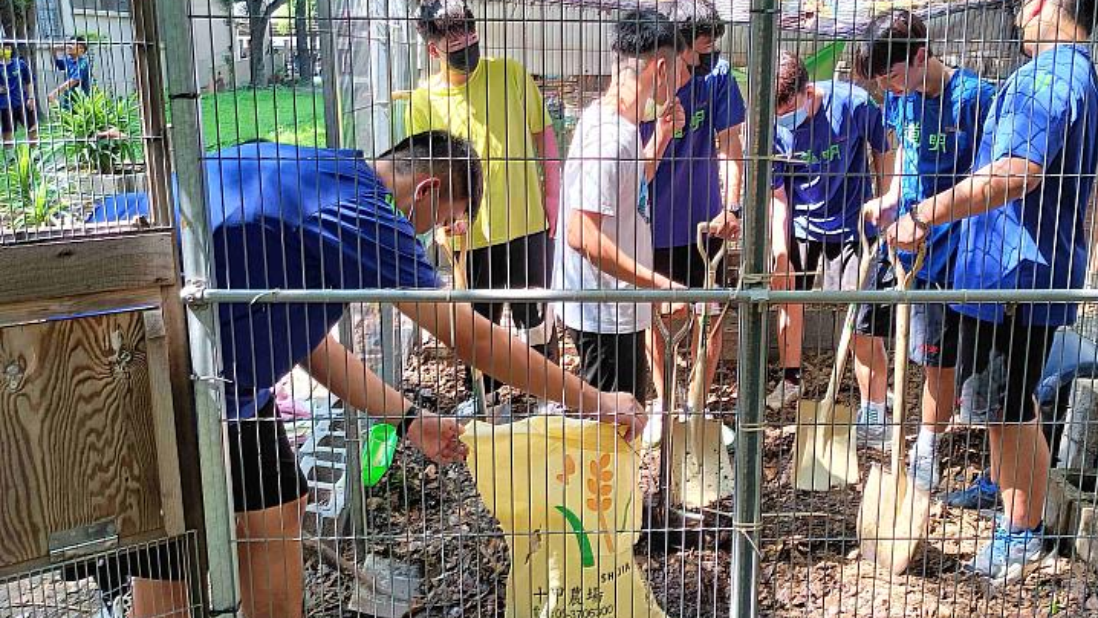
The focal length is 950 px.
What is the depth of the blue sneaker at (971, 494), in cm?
351.8
